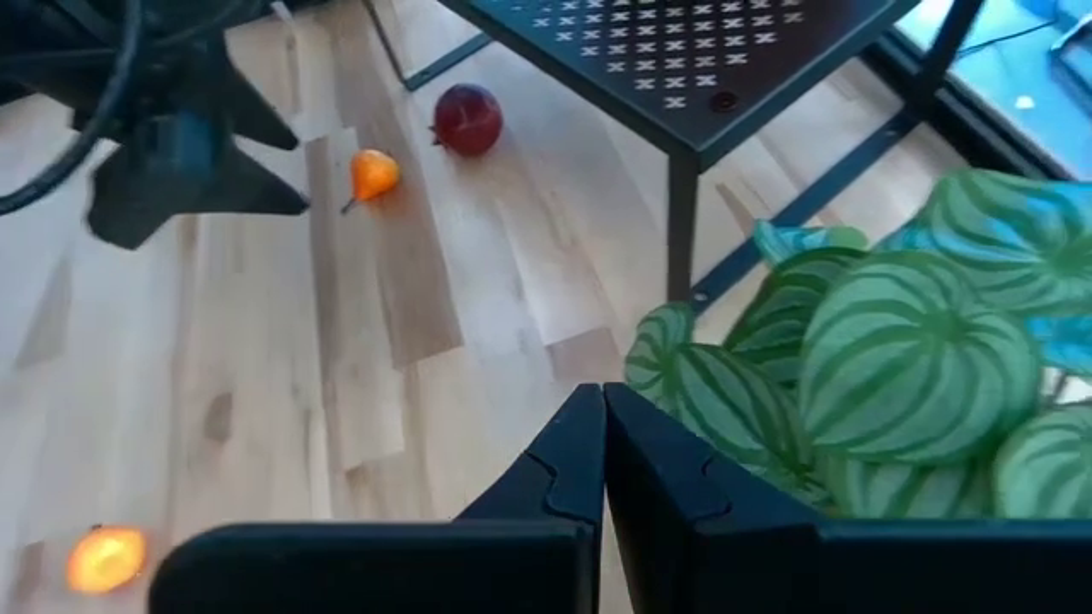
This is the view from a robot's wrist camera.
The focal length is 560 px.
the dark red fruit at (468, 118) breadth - 4 cm
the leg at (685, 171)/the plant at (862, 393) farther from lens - The leg
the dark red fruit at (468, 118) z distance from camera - 38 cm
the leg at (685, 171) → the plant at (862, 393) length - 10 cm
